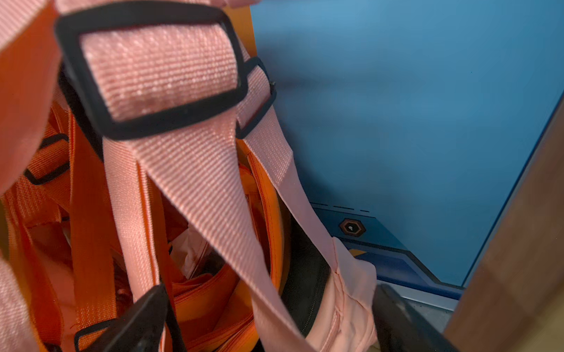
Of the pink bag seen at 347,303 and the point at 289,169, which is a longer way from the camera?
The pink bag seen at 347,303.

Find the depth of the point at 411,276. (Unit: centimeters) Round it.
47cm.

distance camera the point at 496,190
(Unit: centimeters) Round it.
33cm.

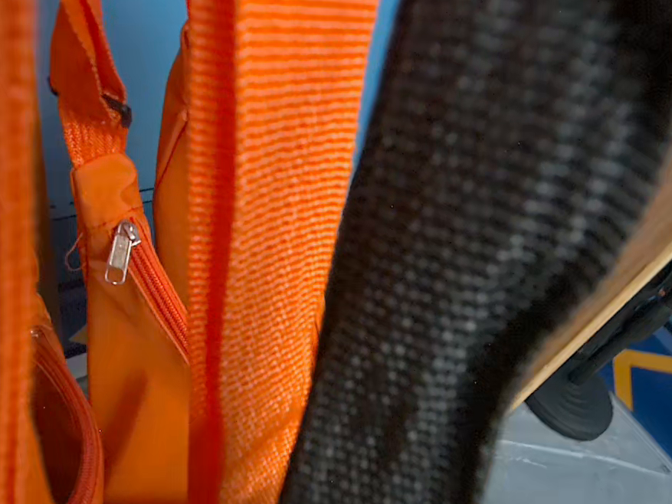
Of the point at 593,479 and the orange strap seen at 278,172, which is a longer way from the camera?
The point at 593,479.

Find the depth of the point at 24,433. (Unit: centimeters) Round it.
7cm.

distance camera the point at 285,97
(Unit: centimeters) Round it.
7cm.

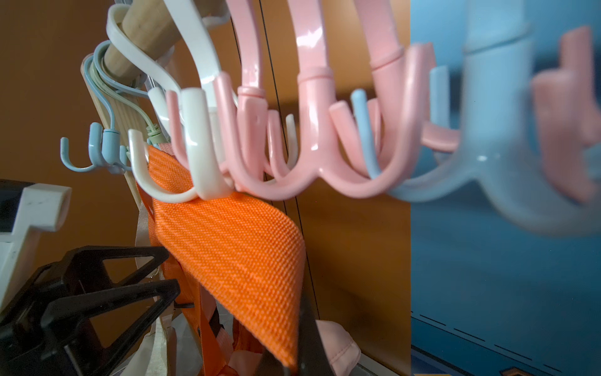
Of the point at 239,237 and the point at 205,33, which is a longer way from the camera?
The point at 205,33.

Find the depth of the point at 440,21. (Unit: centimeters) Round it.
21cm.

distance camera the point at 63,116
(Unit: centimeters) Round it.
46cm.

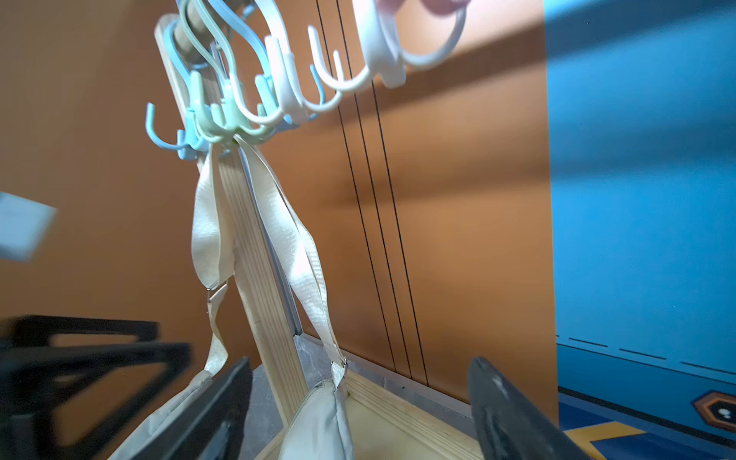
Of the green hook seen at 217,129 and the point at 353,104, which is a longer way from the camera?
The point at 353,104.

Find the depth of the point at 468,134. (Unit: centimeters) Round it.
32cm.

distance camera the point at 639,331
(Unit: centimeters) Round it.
27cm.

